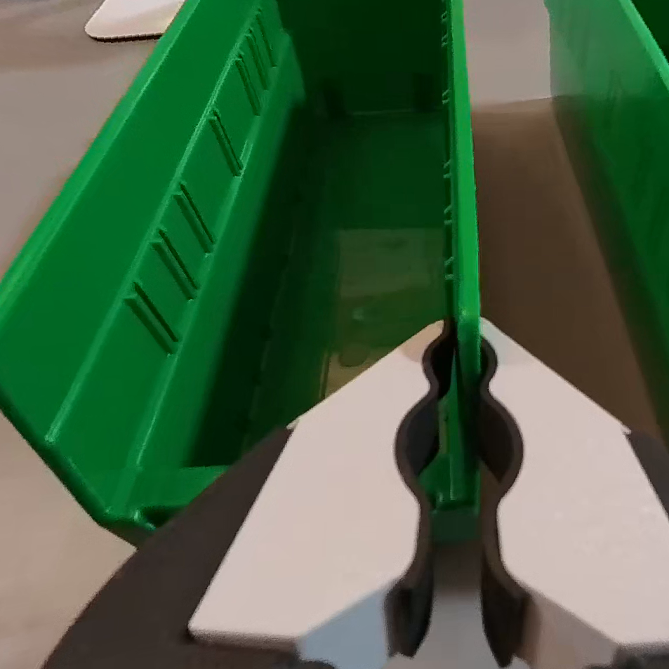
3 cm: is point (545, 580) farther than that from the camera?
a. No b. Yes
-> b
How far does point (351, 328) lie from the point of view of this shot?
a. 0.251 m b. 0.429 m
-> a
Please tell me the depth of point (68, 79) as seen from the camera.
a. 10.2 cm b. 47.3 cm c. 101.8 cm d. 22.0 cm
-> b
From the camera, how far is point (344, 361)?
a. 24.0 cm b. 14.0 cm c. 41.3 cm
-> a
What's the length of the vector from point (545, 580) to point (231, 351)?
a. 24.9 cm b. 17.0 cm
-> b
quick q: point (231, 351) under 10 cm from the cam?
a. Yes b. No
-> b
